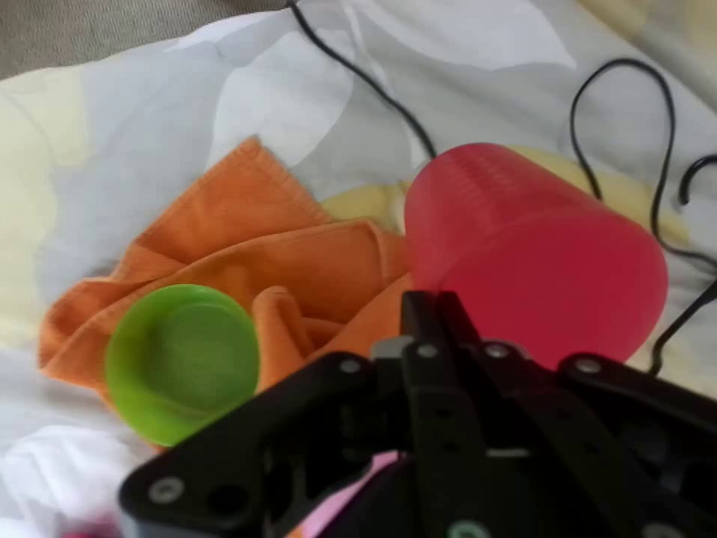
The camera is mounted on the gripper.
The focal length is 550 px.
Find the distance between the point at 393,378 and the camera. About 12.5 centimeters
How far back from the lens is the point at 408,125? About 45.8 centimeters
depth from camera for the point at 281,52 About 45.1 centimeters
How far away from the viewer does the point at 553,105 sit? About 46.7 centimeters
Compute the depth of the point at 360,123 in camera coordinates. About 45.5 centimeters
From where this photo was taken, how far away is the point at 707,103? About 48.1 centimeters
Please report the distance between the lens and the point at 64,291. About 43.3 centimeters
